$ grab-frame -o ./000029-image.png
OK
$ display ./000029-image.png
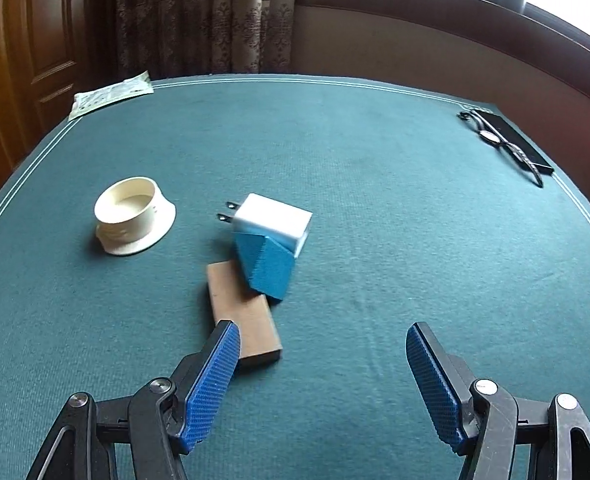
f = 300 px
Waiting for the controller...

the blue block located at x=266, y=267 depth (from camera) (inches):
6.1
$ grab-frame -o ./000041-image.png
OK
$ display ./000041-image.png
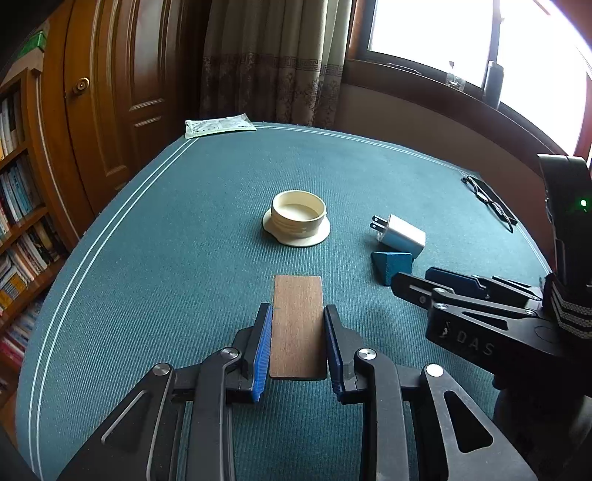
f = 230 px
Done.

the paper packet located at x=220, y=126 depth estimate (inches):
15.8
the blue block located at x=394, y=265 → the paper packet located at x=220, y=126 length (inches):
16.6
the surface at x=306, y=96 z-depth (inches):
27.3
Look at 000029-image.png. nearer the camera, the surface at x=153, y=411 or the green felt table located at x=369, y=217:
surface at x=153, y=411
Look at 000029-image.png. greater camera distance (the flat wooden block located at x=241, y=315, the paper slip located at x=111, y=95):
paper slip
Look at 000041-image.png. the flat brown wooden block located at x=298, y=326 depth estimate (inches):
4.4
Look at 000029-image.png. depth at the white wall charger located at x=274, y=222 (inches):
7.1
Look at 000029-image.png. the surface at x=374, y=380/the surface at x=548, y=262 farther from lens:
surface at x=548, y=262
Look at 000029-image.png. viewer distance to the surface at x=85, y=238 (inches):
7.6
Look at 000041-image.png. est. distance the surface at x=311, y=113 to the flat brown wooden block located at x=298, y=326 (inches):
33.0
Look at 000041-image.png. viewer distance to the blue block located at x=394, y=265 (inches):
7.2
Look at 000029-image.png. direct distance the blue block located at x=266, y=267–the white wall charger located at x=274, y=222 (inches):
1.4
